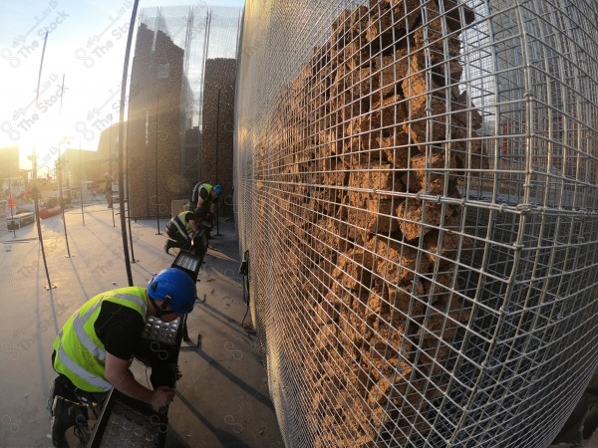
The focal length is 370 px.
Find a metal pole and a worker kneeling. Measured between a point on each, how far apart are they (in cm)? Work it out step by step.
Metal pole: at (35, 173), depth ≈ 474.8 cm
Worker kneeling: at (183, 228), depth ≈ 474.5 cm
Difference in the image plane ≈ 204.8 cm
Depth difference = 474.8 − 474.5 = 0.3 cm
Distance = √(difference in the image plane² + depth difference²) = √(204.8² + 0.3²) = 204.8 cm
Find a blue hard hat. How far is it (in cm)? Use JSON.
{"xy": [173, 290], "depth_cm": 201.0}
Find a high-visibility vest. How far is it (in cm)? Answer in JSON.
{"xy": [88, 343], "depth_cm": 193.2}
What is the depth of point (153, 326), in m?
2.06
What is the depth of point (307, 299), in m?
1.62
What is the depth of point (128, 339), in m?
1.82
